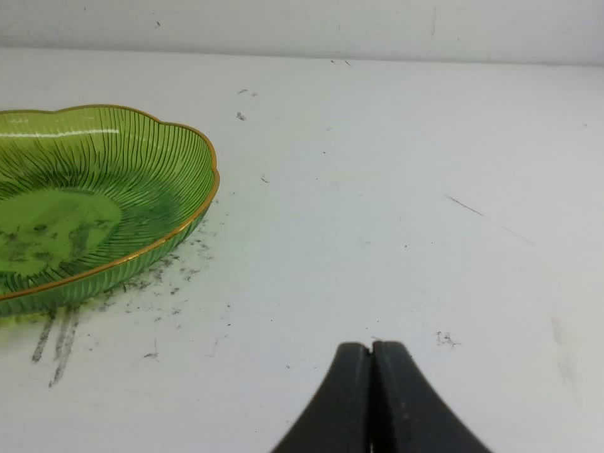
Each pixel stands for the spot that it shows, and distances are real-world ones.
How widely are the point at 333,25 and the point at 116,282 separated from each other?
493 millimetres

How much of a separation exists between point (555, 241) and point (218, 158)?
0.947 feet

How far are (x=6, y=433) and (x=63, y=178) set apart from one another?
0.231 meters

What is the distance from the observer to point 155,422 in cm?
28.1

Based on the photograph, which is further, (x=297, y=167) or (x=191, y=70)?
(x=191, y=70)

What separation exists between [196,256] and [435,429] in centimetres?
32.5

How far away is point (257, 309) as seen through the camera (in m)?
0.346

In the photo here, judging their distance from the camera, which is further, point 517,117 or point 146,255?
point 517,117

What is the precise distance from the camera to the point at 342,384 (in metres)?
0.095

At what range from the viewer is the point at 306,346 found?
0.320 m

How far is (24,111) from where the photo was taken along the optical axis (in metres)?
0.488

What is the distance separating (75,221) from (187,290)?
0.115 m

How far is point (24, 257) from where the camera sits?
38.7cm

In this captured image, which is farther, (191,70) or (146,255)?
(191,70)

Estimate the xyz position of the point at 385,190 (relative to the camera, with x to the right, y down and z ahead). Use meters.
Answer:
(0.068, -0.030, 0.462)

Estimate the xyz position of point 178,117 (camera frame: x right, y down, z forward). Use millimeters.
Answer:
(-121, -108, 583)

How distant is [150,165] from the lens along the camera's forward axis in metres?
0.461

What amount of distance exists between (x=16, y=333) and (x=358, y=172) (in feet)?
0.915

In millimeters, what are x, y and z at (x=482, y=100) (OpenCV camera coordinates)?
(200, -141, 624)

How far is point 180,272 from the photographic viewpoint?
14.88 inches

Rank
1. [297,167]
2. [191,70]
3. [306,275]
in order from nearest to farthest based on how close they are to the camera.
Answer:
1. [306,275]
2. [297,167]
3. [191,70]

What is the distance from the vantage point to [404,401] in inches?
3.45

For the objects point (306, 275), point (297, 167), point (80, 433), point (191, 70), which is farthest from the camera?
point (191, 70)
